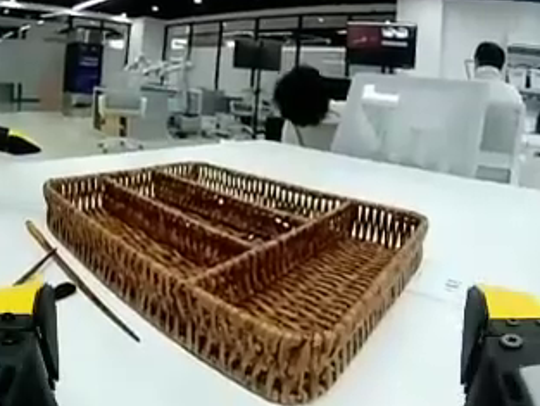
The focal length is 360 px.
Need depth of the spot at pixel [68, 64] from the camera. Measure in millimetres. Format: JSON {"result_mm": 4733}
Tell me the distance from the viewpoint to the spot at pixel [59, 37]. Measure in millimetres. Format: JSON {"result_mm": 4654}
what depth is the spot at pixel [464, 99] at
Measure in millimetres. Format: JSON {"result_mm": 868}
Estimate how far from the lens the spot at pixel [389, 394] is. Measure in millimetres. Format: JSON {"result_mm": 205}
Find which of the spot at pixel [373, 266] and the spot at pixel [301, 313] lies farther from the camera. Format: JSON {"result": "spot at pixel [373, 266]"}
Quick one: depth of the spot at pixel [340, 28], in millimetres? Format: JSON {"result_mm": 5157}
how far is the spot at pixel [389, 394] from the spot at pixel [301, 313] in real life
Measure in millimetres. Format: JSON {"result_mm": 96}
